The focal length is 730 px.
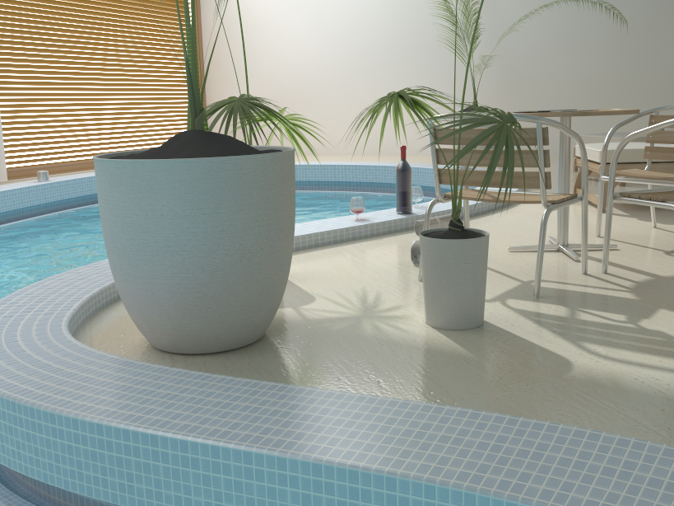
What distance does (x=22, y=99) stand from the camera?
9.16 m

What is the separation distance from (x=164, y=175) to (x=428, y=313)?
105cm

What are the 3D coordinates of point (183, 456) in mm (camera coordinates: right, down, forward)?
(-338, 447, 1627)

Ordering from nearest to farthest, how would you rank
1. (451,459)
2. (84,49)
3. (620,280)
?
(451,459), (620,280), (84,49)

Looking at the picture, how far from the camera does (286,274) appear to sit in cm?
246

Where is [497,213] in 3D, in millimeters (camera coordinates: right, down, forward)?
(1125, -275, 5100)

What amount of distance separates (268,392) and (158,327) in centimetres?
63

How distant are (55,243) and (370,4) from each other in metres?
6.53

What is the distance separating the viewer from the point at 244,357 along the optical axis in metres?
2.35

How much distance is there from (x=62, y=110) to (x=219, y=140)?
8272 millimetres

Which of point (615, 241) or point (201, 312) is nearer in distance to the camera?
point (201, 312)

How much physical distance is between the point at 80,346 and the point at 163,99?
9.98 metres

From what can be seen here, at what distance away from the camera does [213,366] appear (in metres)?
2.28

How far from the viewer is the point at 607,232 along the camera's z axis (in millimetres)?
3246

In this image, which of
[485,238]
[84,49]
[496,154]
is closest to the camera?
[496,154]

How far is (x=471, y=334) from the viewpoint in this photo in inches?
98.6

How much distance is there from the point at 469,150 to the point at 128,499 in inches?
51.7

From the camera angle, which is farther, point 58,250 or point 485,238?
point 58,250

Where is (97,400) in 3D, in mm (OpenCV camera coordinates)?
(-597, 366, 1836)

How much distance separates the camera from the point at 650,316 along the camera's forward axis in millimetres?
2635

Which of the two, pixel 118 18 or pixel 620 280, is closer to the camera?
pixel 620 280

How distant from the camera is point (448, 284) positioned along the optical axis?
252 centimetres

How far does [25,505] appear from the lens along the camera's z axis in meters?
1.99
